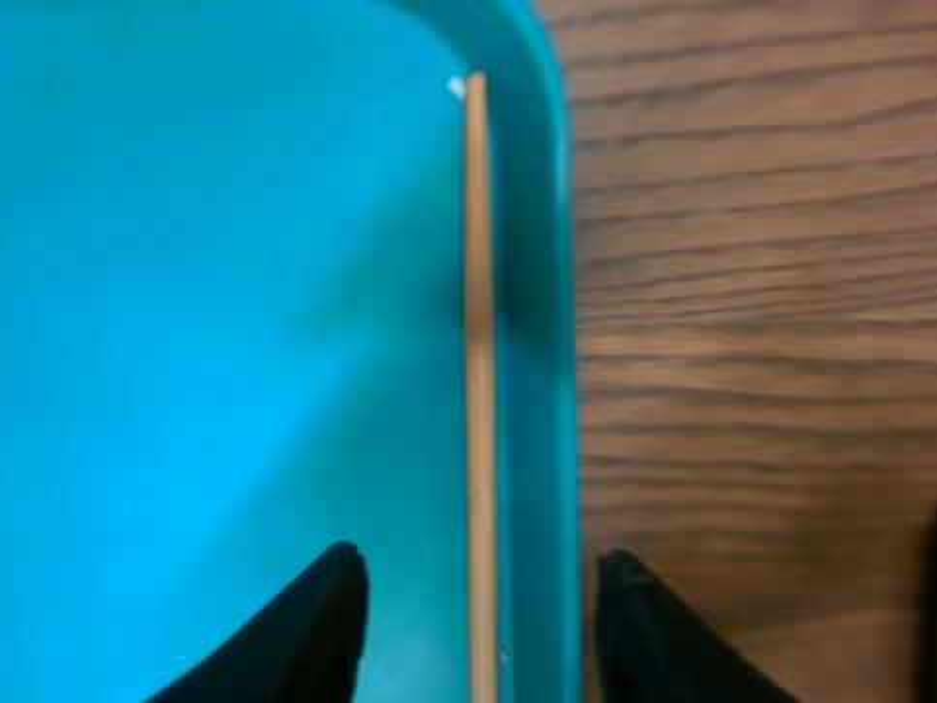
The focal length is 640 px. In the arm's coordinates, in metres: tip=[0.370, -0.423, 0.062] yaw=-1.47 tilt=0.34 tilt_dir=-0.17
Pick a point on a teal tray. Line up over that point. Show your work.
Teal tray: at (162, 368)
Going straight down, the gripper lands at: (457, 465)
Error right in the picture ~ -0.067 m
Error up in the picture ~ 0.023 m
Picture right, in the arm's axes = (cos(yaw), sin(yaw)) = (cos(-1.47), sin(-1.47)) = (0.101, -0.995)
Picture up, in the arm's axes = (-sin(yaw), cos(yaw)) = (0.995, 0.101)
Move = error right * picture right + error up * picture up = -0.067 * (0.101, -0.995) + 0.023 * (0.995, 0.101) = (0.016, 0.069) m
Goal = tip + move = (0.370, -0.423) + (0.016, 0.069) = (0.386, -0.354) m
Distance to move = sqrt(0.016**2 + 0.069**2) = 0.071 m
Already lined up (within 0.02 m)? 0.071 >= 0.02, so no
